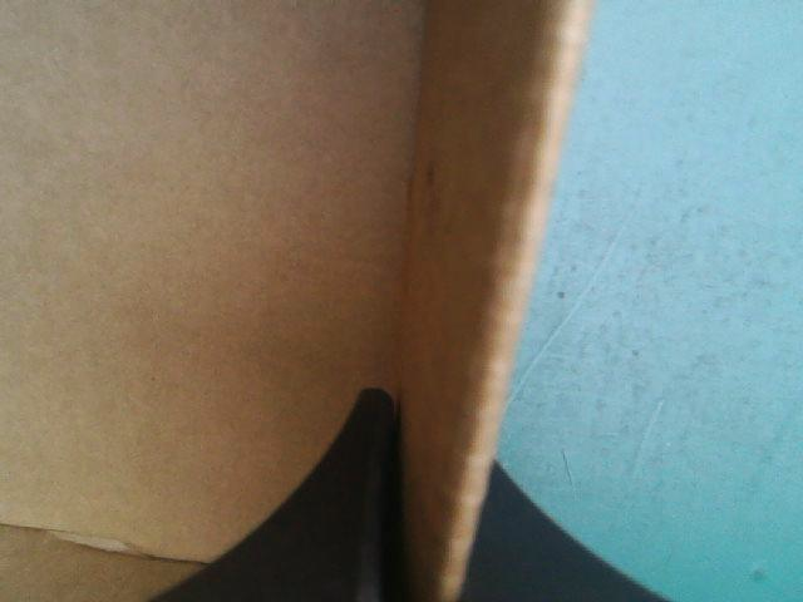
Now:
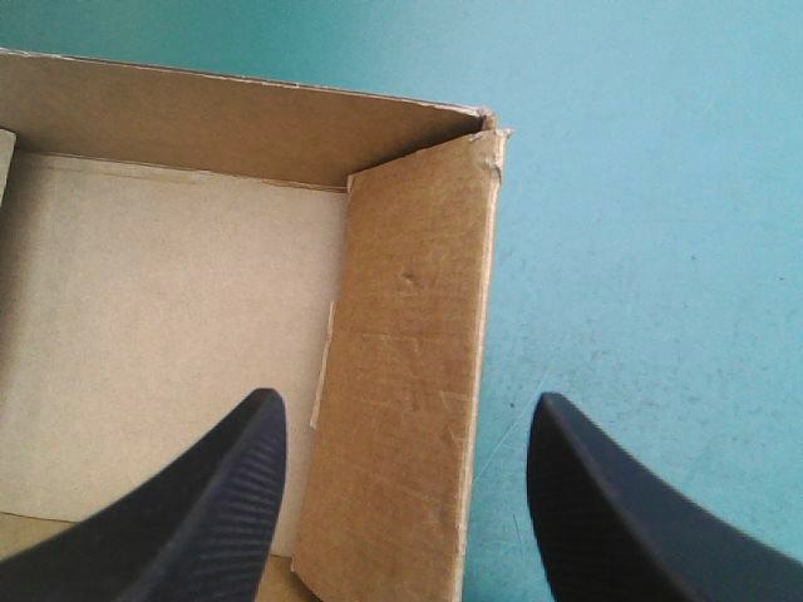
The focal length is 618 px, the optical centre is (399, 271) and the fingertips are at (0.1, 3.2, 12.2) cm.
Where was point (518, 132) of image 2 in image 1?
out of view
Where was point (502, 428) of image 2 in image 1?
[546, 328]
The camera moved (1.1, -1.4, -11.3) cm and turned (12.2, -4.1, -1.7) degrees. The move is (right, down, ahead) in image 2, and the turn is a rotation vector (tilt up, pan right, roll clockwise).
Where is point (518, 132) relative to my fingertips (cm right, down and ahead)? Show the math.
In image 1: out of view, so can't triangulate
Estimated depth ≈ 32.4 cm
Right of the camera = (x − centre x) × depth ÷ focal length = (518 − 399) × 32.4 ÷ 618 = 6.2 cm
Down from the camera = (y − centre y) × depth ÷ focal length = (132 − 271) × 32.4 ÷ 618 = -7.3 cm
From the fingertips = (right, down, depth) − fingertips = (6.2, -7.3, 32.4) − (0.1, 3.2, 12.2) = (6.1, -10.5, 20.2) cm
Between the fingers? no
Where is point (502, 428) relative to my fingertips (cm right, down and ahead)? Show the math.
In image 1: (546, 328)
Lens distortion: small
Without the rotation = (546, 328) rotated by (-12.2, 4.1, 1.7) degrees = (598, 474)
Parallax in x = 598 − 502 = 96 px
Pixels from centre = 598 − 399 = 199 px
Depth = (focal length × move right − pixels from centre × move ahead) ÷ parallax = (618 × 1.1 − 199 × (-11.3)) ÷ 96 = (679.8 − (-2248.7)) ÷ 96 = 2928.5 ÷ 96 = 30.5 cm
Right of the camera = (x − centre x) × depth ÷ focal length = (502 − 399) × 30.5 ÷ 618 = 5.1 cm
Down from the camera = (y − centre y) × depth ÷ focal length = (428 − 271) × 30.5 ÷ 618 = 7.7 cm
From the fingertips = (right, down, depth) − fingertips = (5.1, 7.7, 30.5) − (0.1, 3.2, 12.2) = (5.0, 4.5, 18.3) cm
Between the fingers? no
